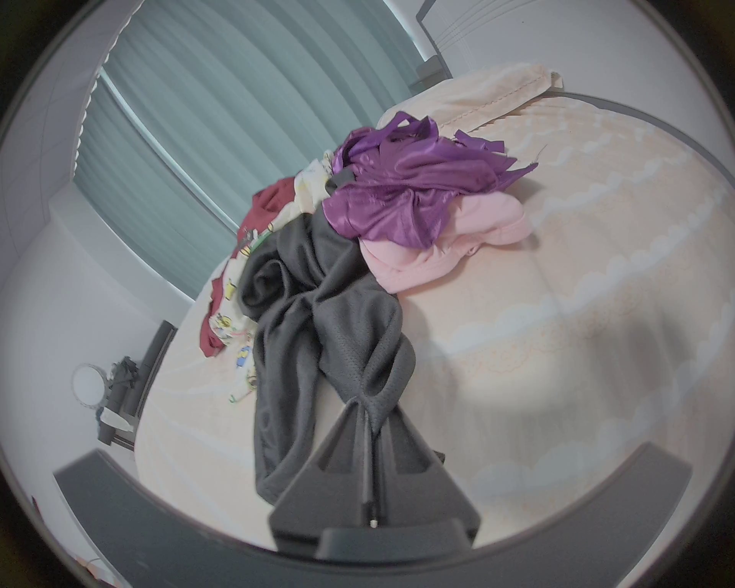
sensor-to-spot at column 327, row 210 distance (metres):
0.157
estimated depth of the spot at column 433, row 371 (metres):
0.109
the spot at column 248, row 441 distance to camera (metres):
0.149
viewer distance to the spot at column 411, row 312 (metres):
0.143
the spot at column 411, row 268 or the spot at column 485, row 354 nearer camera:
spot at column 485, row 354
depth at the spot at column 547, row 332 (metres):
0.083
